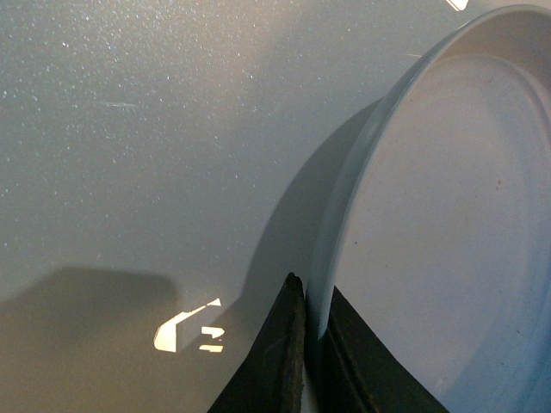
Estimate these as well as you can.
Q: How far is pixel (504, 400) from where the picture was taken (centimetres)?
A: 17.6 centimetres.
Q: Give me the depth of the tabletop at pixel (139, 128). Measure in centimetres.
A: 9.9 centimetres.
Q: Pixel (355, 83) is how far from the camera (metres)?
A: 0.130 metres.
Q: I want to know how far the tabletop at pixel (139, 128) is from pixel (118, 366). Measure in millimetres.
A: 72 millimetres.
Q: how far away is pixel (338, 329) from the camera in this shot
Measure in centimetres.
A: 7.5 centimetres.
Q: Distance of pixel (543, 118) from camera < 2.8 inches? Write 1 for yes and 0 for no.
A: 0
